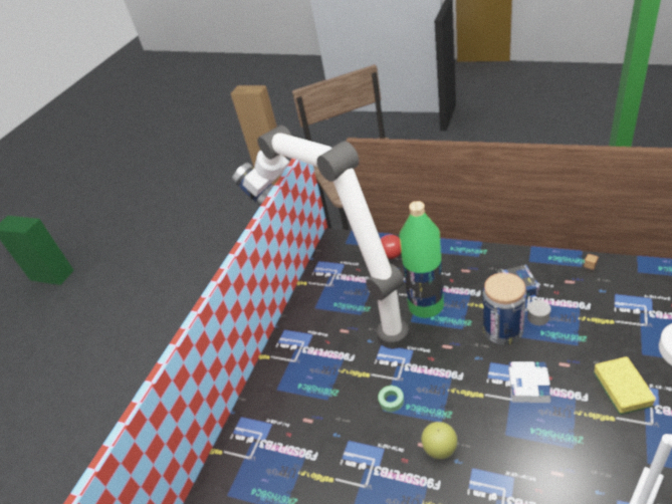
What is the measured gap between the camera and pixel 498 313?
3.982ft

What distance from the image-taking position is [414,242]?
4.033 feet

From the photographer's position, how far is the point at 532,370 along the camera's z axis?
1190mm

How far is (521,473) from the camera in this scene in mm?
1062

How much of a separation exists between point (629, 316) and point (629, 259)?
7.55 inches

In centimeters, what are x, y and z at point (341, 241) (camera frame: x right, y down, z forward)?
(1.5, -3.0, 164.8)

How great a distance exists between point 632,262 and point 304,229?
83.9 centimetres

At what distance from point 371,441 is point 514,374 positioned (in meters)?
0.33

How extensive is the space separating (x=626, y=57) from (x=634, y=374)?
1.83m

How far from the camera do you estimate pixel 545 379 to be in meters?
1.17

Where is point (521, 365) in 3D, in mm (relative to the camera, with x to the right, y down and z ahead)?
(395, 242, 1203)

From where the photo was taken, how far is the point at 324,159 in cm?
107.6

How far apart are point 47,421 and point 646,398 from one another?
94.89 inches

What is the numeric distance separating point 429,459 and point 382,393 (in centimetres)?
17.2

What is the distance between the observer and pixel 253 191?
1.42 metres

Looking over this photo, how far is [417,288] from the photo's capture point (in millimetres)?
1319

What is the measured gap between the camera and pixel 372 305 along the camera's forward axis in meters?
1.44

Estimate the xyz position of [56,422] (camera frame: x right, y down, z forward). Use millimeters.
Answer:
(-1229, 750, 2521)
